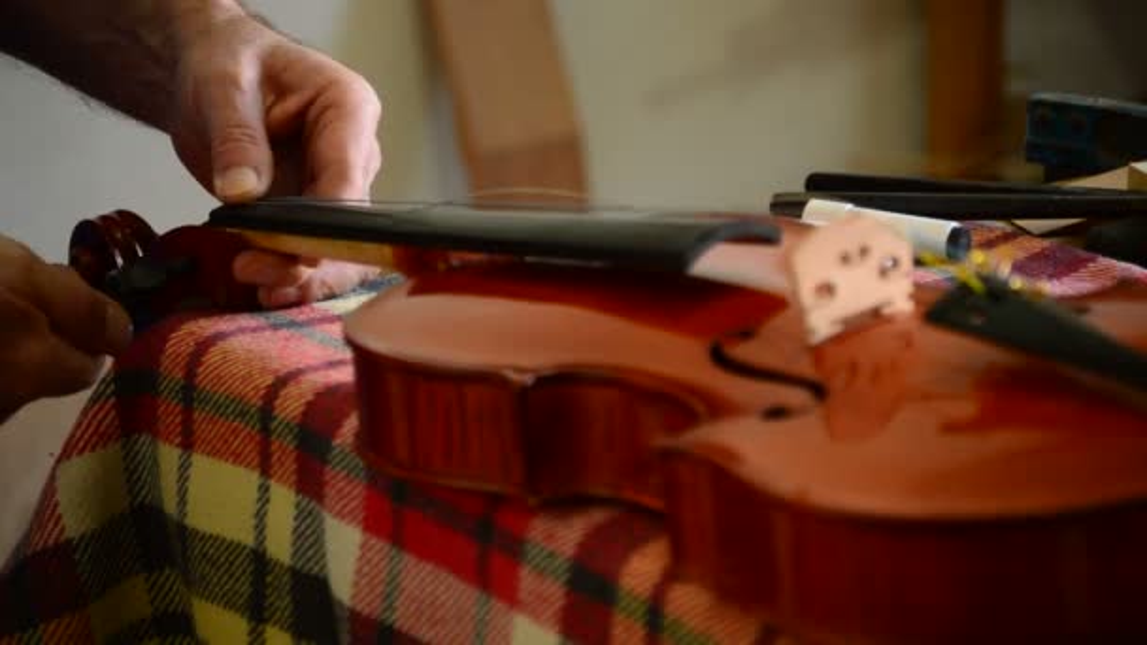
How far off is the violin bridge from whoever took this picture?
a) 12.4 centimetres
b) 58.6 centimetres
c) 26.9 centimetres
d) 127.6 centimetres
b
Distance of the violin scroll from the lens?
a) 29.0 centimetres
b) 47.7 centimetres
c) 128.9 centimetres
d) 78.4 centimetres
d
Using depth, how far is the violin scroll located at <159, 266> from the violin bridge located at <849, 276>?
a) 47.6 centimetres
b) 31.5 centimetres
b
closer one? pixel <649, 312> / pixel <55, 115>
a) pixel <55, 115>
b) pixel <649, 312>
b
Using depth, how far is pixel <55, 115> from pixel <182, 453>?
a) 91.6 centimetres
b) 64.4 centimetres
c) 45.2 centimetres
c
